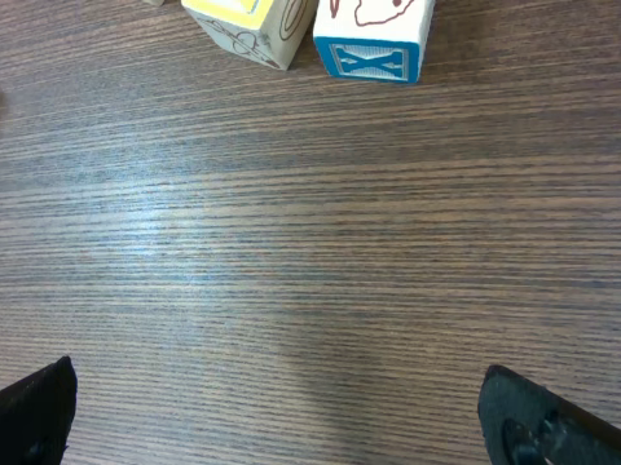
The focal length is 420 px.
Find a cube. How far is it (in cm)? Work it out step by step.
Location: (369, 31)
Endpoints: (315, 41), (424, 41)
Size in the image = 424 - 315 = 109 px
Physical size ≈ 3.0 cm
Distance = focal length · physical size / size in the image = 420 · 3.0 / 109 = 11.6 cm
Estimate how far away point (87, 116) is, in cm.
17.7
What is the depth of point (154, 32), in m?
0.169
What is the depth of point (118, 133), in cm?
17.2
